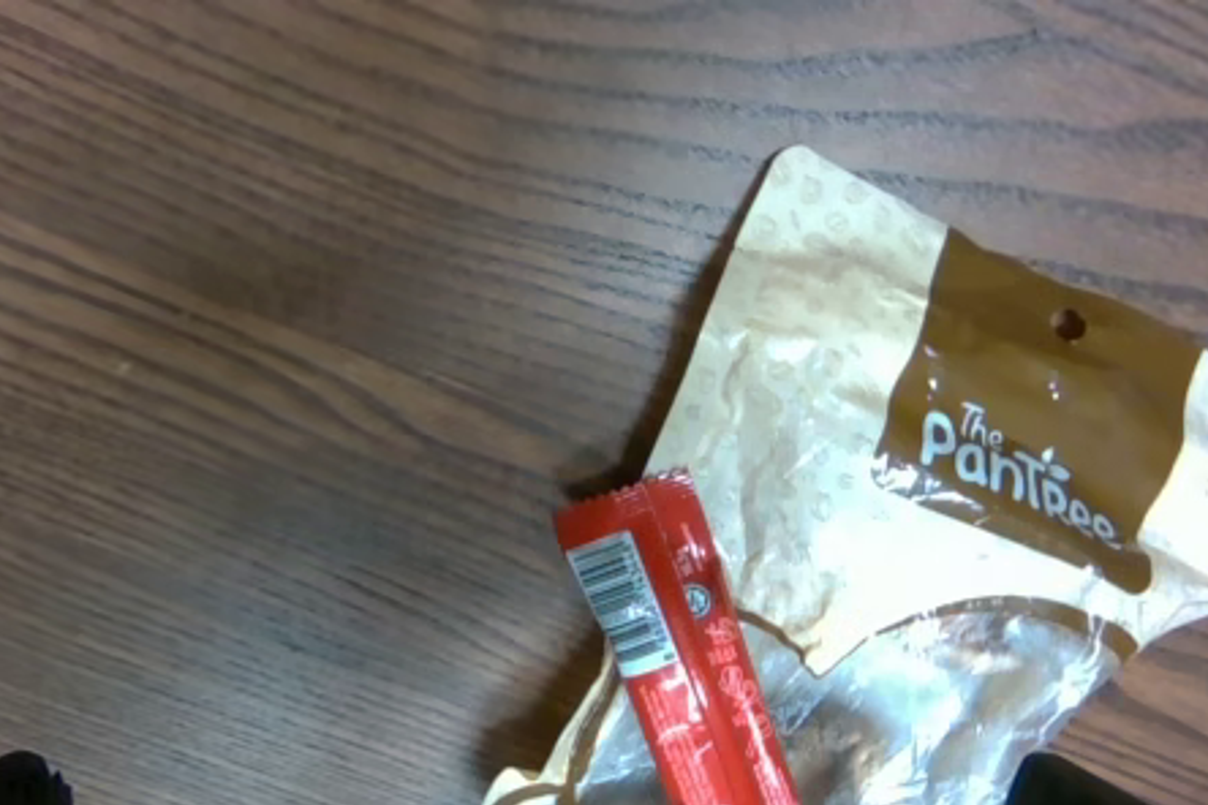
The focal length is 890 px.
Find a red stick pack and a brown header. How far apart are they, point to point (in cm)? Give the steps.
Red stick pack: at (638, 542), depth: about 20.2 cm
Brown header: at (1037, 403), depth: about 19.3 cm
Offset across the image: about 9.2 cm
Depth offset = 20.2 - 19.3 = 0.9 cm
Total distance = sqrt(offset across the image^2 + depth offset^2) = sqrt(9.2^2 + 0.9^2) = 9.2 cm
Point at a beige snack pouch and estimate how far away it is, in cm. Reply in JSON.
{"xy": [999, 474], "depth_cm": 19.1}
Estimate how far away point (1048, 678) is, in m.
0.203
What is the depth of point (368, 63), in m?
0.190
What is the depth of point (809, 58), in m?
0.190
